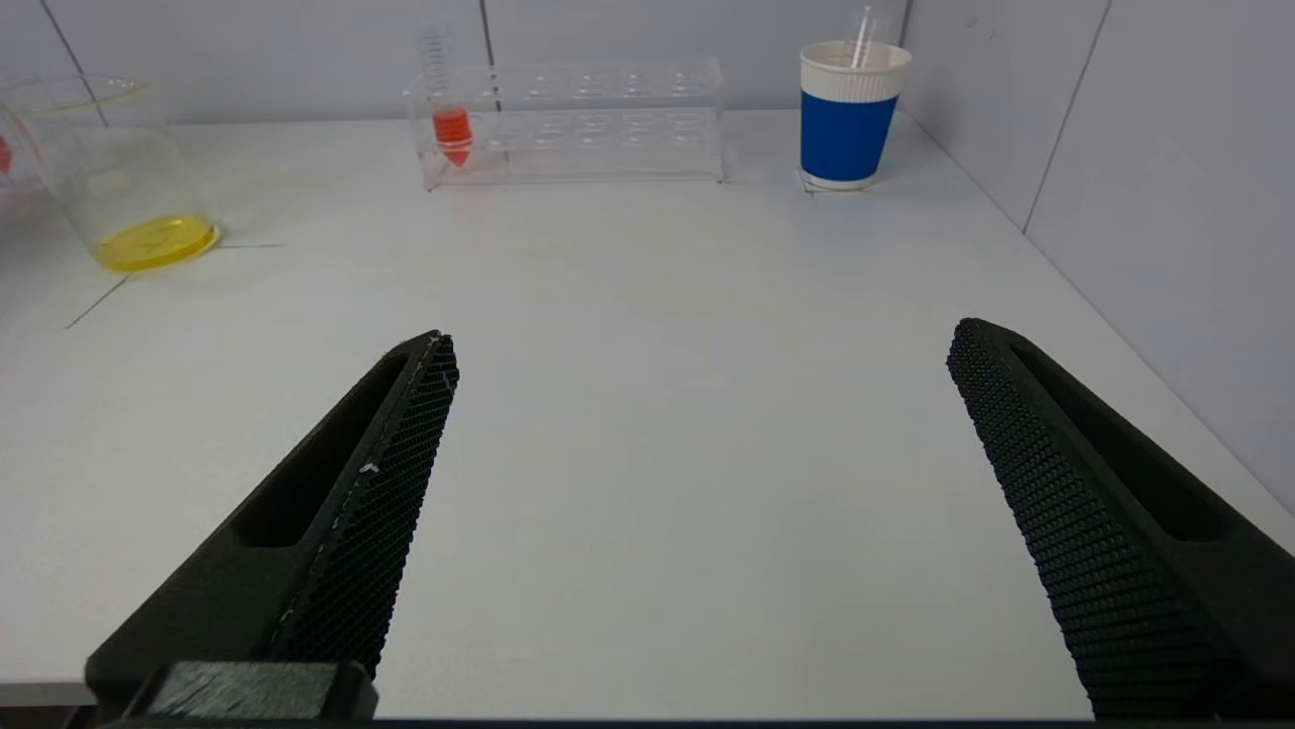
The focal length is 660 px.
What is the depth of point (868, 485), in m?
0.278
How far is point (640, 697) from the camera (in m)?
0.211
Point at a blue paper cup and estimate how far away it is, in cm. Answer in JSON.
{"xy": [847, 94], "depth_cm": 45.0}
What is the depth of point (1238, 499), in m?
0.269
